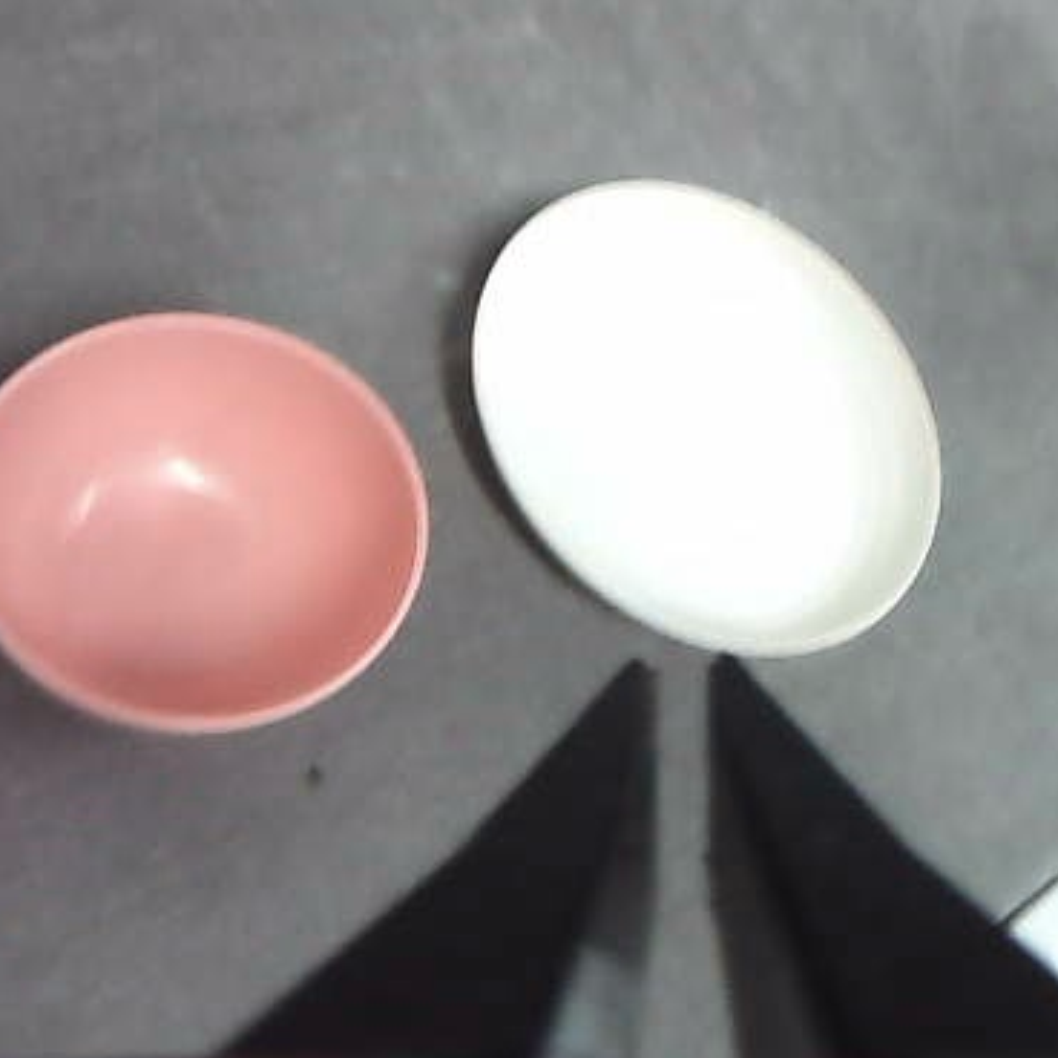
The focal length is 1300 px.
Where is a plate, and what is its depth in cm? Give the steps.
Position in the image: (702, 412)
Opposite edges: (516, 230), (892, 606)
Span in the image = sqrt((892 - 516)**2 + (606 - 230)**2) = 532 px
Actual span ~ 20.2 cm
Distance = focal length * actual span / span in the image = 1300 * 20.2 / 532 = 49.4 cm
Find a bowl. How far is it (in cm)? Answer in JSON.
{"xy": [188, 516], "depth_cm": 40.1}
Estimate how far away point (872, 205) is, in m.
0.640
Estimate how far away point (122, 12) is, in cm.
48.6
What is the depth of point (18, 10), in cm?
46.6
